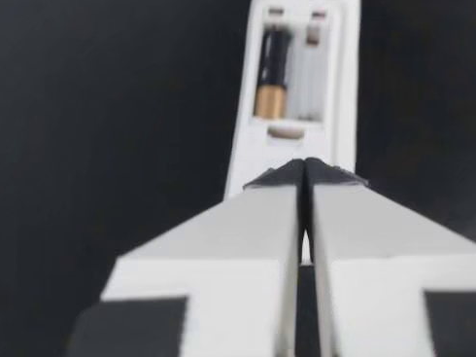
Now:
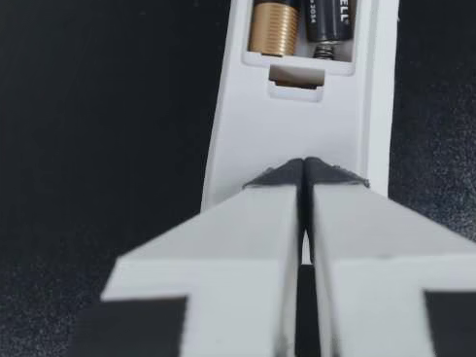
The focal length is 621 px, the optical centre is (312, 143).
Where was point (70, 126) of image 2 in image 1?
[129, 170]
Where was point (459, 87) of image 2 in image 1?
[399, 139]
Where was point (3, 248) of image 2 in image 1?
[79, 255]
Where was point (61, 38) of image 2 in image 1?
[124, 111]
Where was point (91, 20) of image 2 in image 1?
[145, 99]
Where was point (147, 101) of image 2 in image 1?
[182, 152]
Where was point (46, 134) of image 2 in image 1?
[112, 176]
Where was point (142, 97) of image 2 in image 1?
[179, 150]
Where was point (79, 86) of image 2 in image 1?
[135, 142]
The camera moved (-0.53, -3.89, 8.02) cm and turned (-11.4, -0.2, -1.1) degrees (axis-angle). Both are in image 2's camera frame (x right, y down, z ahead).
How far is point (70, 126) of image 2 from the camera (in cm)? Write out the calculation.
In image 1: (129, 170)
Lens distortion: small
Corrected for the turn = (129, 170) rotated by (11.4, 0.2, 1.1) degrees = (130, 42)
Disparity in y = 42 - 126 = -84 px
Pixels from centre = 42 - 143 = -101 px
Depth = (focal length * move down - pixels from centre * move ahead) / disparity = (621 * (-3.89) - (-101) * 8.02) / (-84) = (-2415.69 - (-810.02)) / (-84) = -1605.67 / (-84) = 19.1 cm
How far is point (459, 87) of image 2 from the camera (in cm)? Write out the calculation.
In image 1: (399, 139)
Lens distortion: small
Corrected for the turn = (399, 139) rotated by (11.4, 0.2, 1.1) degrees = (404, 15)
Disparity in y = 15 - 87 = -72 px
Pixels from centre = 15 - 143 = -128 px
Depth = (focal length * move down - pixels from centre * move ahead) / disparity = (621 * (-3.89) - (-128) * 8.02) / (-72) = (-2415.69 - (-1026.56)) / (-72) = -1389.13 / (-72) = 19.3 cm
